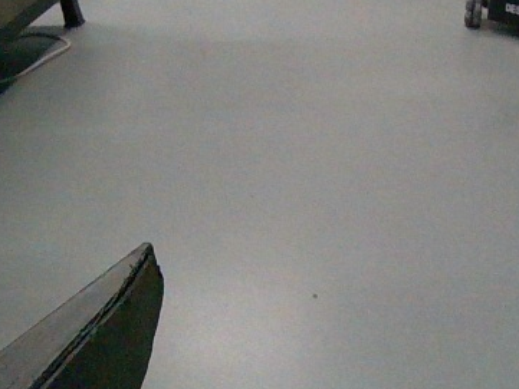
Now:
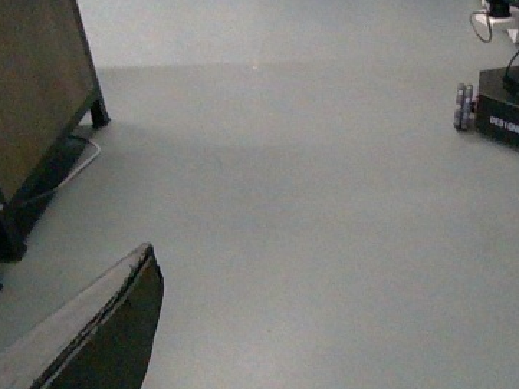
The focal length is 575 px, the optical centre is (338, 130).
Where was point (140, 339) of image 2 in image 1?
on the gripper
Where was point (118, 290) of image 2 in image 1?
on the gripper
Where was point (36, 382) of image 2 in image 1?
on the gripper
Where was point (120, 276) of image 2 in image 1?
on the gripper
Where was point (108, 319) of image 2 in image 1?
on the gripper
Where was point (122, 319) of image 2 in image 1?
on the gripper
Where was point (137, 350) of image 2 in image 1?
on the gripper
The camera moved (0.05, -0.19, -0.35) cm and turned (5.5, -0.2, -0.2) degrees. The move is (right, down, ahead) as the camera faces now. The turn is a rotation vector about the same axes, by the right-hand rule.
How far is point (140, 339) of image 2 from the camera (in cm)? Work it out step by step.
Match in image 1: it moves with the camera, so can't triangulate
Estimated depth ~ 9.0 cm
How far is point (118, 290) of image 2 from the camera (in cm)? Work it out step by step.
Match in image 1: it moves with the camera, so can't triangulate
Estimated depth ~ 8.5 cm
